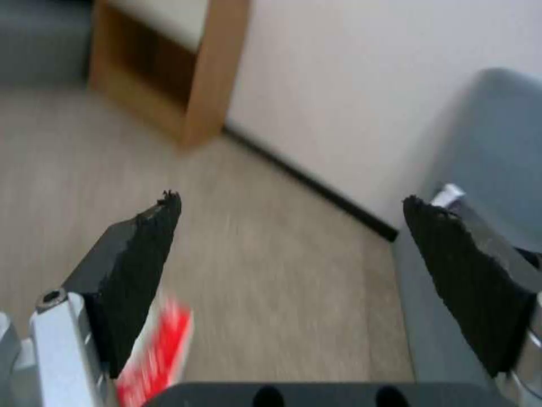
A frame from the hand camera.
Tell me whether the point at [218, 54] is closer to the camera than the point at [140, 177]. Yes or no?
No.
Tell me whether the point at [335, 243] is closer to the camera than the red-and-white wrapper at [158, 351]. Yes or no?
No.
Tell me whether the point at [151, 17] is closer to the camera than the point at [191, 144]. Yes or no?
Yes.
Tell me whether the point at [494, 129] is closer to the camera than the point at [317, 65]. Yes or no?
Yes.
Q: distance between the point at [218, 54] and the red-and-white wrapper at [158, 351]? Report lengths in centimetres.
It's about 77.6 cm.
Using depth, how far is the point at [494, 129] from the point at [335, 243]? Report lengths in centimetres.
It's about 54.8 cm.
